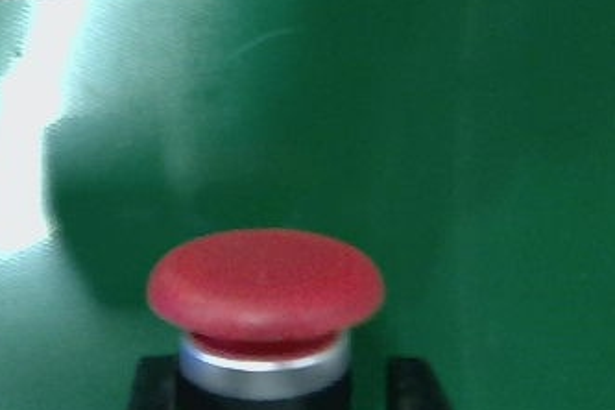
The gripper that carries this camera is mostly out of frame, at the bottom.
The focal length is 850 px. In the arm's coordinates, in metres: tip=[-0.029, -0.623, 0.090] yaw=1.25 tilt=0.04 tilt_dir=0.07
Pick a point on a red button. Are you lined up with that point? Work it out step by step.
Red button: at (270, 294)
Going straight down, the gripper lands at: (294, 405)
Offset right in the image ≈ -0.006 m
Offset up in the image ≈ 0.027 m
Image right, in the arm's axes = (cos(yaw), sin(yaw)) = (cos(1.25), sin(1.25)) = (0.315, 0.949)
Image up, in the arm's axes = (-sin(yaw), cos(yaw)) = (-0.949, 0.315)
Move = offset right × image right + offset up × image up = -0.006 × (0.315, 0.949) + 0.027 × (-0.949, 0.315) = (-0.028, 0.003) m
Target = tip + move = (-0.029, -0.623) + (-0.028, 0.003) = (-0.057, -0.620) m
Distance to move = √((-0.028)² + 0.003²) = 0.028 m
Lined up (within 0.02 m)? 0.028 ≥ 0.02, so no
